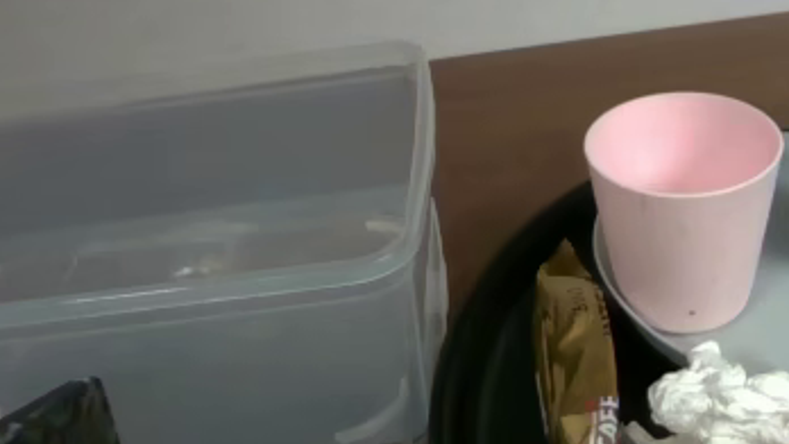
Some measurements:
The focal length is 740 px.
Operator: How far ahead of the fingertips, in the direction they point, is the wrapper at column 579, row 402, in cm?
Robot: approximately 12.6 cm
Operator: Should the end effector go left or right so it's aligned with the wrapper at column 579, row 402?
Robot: right
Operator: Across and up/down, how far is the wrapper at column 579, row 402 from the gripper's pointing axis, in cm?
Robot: right by 3.6 cm, then down by 12.2 cm
